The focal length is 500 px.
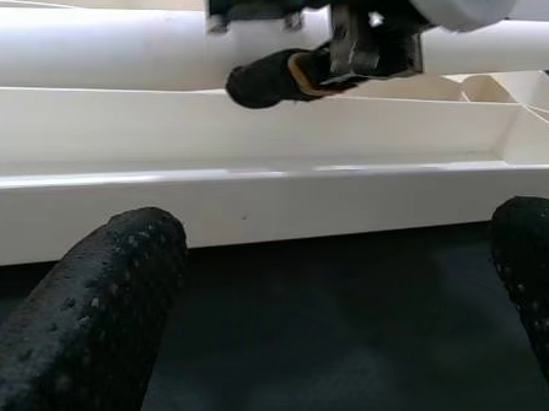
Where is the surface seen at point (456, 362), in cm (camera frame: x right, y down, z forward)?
(6.7, 5.8, 18.2)

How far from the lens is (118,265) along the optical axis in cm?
7.5

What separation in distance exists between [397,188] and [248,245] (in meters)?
0.06

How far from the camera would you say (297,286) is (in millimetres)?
190

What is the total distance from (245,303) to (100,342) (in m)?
0.11

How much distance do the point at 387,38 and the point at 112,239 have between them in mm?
99

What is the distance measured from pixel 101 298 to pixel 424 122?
0.20 m

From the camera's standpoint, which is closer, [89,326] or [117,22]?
[89,326]

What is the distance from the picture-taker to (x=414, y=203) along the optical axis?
20.3 centimetres

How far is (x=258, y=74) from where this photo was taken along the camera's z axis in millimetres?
171

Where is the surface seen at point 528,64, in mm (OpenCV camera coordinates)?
(130, -72, 243)

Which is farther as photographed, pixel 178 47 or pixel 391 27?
pixel 178 47

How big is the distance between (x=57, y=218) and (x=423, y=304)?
137 mm

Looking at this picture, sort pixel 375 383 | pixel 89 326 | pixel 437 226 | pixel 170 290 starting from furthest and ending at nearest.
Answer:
pixel 437 226
pixel 375 383
pixel 170 290
pixel 89 326

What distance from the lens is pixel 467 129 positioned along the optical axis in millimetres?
256

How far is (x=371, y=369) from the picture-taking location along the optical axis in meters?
0.17

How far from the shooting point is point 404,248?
217 mm

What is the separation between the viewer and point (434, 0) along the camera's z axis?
0.371 feet

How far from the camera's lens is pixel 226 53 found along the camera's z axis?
183 mm

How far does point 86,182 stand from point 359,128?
0.12 meters

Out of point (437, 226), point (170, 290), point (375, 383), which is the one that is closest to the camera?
point (170, 290)

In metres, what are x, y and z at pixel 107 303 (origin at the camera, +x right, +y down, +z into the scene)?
(-0.023, 0.013, 0.070)

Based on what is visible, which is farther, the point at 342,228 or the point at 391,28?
the point at 342,228
